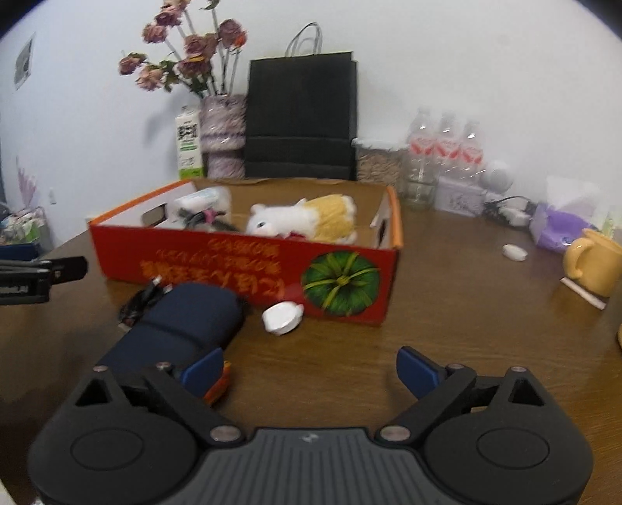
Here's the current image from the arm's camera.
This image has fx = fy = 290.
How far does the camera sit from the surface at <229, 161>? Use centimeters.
66.7 centimeters.
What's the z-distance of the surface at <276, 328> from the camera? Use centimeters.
21.9 centimeters.
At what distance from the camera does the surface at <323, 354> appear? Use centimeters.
20.9 centimeters.
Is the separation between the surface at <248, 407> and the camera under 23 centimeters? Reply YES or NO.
YES.
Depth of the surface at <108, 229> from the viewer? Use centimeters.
24.6 centimeters.
